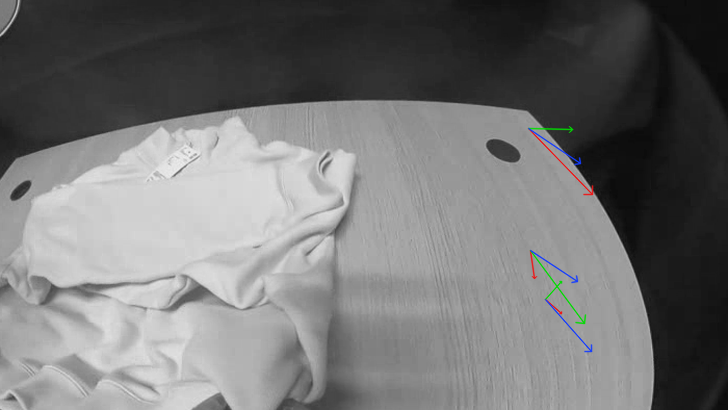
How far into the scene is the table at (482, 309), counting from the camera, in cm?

Roughly 30.8 cm

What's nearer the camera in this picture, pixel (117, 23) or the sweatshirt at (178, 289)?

The sweatshirt at (178, 289)

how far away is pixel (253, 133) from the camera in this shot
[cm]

Roughly 46.8 cm

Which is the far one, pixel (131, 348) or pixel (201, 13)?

Pixel (201, 13)

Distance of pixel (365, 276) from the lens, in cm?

Roughly 32.3 cm

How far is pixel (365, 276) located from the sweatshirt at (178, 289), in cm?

Roughly 18.0 cm

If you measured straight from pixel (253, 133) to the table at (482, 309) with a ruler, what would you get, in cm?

Roughly 39.9 cm

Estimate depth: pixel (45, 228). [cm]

Roughly 27.7 cm

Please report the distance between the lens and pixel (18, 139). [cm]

Roughly 43.9 cm

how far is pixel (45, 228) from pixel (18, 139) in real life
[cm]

Roughly 45.5 cm

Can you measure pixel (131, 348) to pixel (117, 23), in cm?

Roughly 55.3 cm

